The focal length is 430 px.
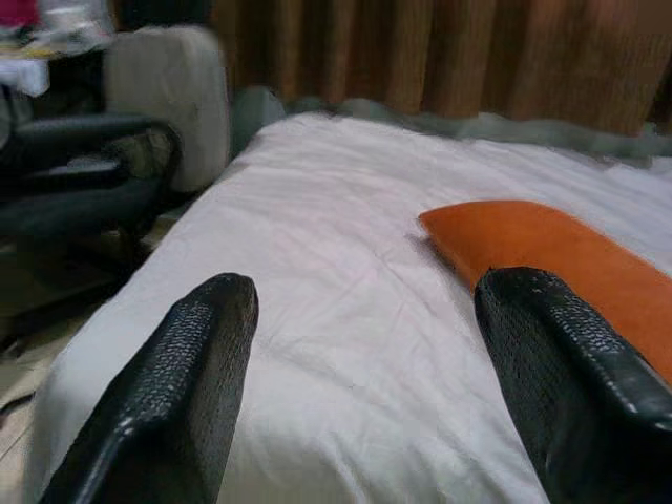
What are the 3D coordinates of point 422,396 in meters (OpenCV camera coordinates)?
(0.085, 0.152, 0.449)

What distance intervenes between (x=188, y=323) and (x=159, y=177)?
0.932m

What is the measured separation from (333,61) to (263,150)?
30.2 cm

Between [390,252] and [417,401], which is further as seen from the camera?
[390,252]

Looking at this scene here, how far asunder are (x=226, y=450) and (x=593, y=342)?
0.067 meters

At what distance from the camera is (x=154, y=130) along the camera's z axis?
0.830m

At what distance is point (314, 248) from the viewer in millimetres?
658

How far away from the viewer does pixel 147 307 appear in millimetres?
528

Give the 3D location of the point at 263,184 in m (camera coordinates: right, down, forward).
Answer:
(-0.153, -0.131, 0.845)

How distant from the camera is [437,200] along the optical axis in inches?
33.53

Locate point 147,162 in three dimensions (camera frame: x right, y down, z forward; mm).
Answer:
(-417, -191, 922)

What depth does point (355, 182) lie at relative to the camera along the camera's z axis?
881 millimetres

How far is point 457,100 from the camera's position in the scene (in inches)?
42.39

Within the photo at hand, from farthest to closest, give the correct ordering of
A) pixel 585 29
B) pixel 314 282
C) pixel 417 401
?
pixel 585 29 → pixel 314 282 → pixel 417 401

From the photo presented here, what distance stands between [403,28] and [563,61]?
412 mm

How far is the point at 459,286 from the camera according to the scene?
0.611 metres

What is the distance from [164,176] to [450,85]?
27.91 inches

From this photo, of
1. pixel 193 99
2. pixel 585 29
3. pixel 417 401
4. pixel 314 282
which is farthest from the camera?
pixel 585 29

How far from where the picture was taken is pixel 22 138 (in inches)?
29.24

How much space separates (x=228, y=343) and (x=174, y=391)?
0.062 ft

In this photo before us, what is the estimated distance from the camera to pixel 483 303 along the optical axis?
0.099 metres

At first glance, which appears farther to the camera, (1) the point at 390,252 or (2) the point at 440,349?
(1) the point at 390,252
